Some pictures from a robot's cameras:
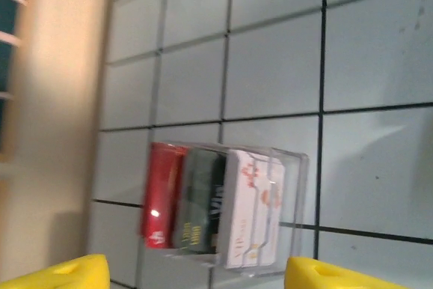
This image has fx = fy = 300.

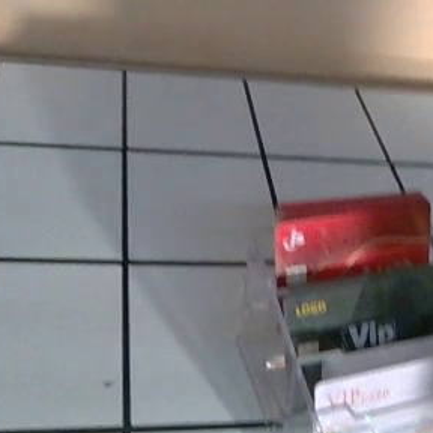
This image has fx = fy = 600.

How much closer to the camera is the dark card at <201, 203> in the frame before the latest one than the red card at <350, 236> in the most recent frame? 4.0 centimeters
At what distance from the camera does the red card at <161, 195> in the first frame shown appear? roughly 25.7 centimeters
